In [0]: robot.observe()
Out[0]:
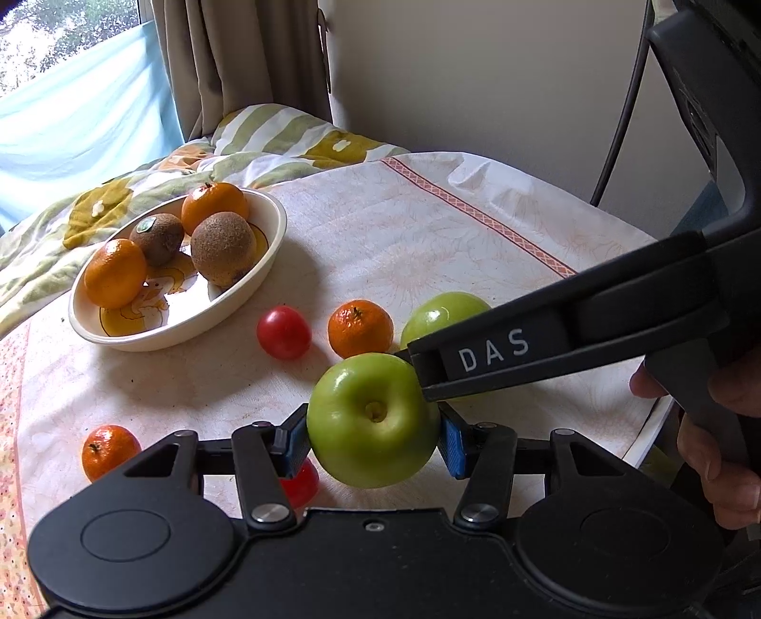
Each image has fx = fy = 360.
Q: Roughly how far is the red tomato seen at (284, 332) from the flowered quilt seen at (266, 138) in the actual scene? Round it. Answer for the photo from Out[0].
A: Approx. 98 cm
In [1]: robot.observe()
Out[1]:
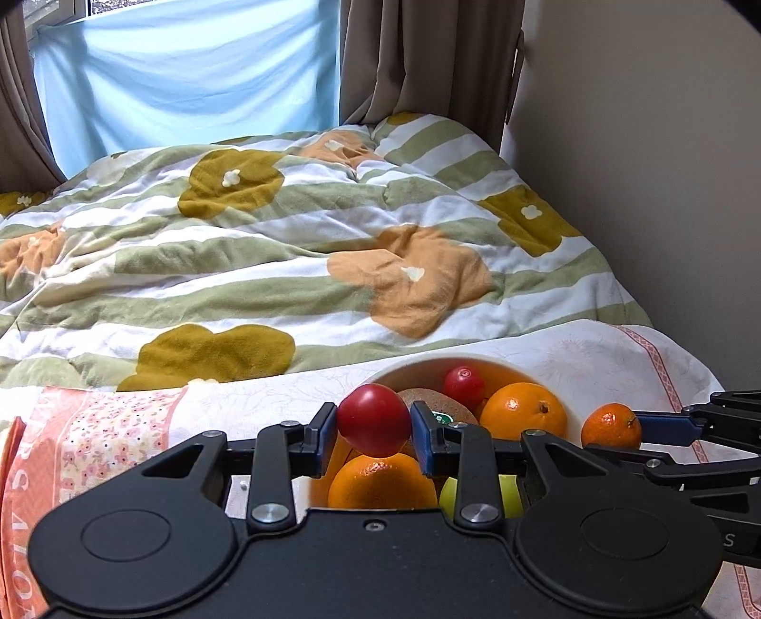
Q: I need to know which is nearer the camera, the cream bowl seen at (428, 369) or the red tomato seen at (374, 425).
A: The red tomato
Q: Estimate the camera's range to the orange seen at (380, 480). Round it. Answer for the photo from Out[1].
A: Approx. 17 cm
